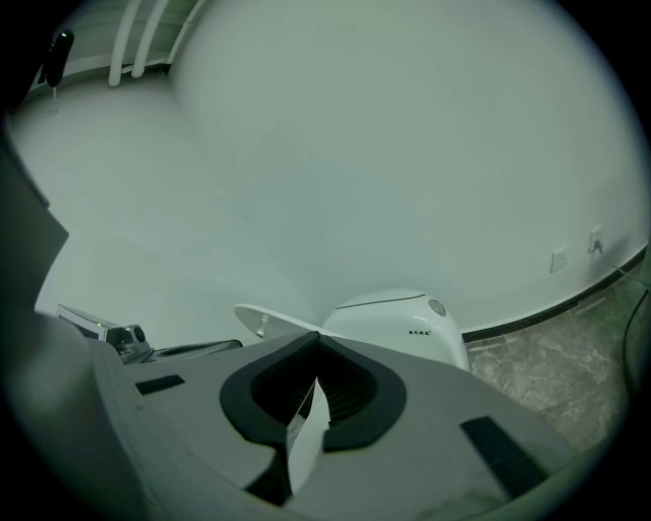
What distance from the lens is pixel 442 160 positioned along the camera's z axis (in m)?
0.296

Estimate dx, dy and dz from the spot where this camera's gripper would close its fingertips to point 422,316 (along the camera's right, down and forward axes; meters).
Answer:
(0.189, 0.055, 0.142)

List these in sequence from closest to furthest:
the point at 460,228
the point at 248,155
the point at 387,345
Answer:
the point at 387,345 → the point at 460,228 → the point at 248,155

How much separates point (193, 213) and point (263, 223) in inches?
13.25

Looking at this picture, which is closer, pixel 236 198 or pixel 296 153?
pixel 296 153

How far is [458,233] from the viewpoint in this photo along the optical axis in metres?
0.367

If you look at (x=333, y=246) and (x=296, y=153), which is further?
(x=333, y=246)

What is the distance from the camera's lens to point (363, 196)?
0.448 metres

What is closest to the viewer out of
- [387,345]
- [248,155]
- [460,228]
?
[387,345]

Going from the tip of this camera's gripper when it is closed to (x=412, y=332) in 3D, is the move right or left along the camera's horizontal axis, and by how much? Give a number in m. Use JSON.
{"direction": "right", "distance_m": 0.177}

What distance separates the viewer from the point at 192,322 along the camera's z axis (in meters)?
0.465

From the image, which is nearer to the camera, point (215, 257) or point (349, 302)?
point (349, 302)

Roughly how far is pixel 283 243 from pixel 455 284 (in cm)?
72.7

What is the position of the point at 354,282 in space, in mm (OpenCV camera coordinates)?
(127, 100, 644)

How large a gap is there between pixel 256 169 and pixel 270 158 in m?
0.089

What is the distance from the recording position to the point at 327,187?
19.06 inches

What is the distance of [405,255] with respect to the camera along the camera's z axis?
48.5 cm

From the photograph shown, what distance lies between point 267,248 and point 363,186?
568mm

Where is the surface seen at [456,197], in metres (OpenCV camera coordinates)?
(0.356, -0.166, 0.326)

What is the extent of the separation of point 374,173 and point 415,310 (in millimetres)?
371

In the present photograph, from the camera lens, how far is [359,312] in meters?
0.328

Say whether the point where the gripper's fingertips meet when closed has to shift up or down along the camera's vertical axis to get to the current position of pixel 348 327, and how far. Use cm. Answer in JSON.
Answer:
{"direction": "down", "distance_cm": 10.9}

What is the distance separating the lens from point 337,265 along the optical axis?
63.8 cm

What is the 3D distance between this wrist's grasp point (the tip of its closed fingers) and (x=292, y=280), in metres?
0.740

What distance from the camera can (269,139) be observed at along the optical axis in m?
0.467

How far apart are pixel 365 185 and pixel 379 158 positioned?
89 millimetres

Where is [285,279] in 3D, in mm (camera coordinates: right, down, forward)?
(-220, 114, 842)
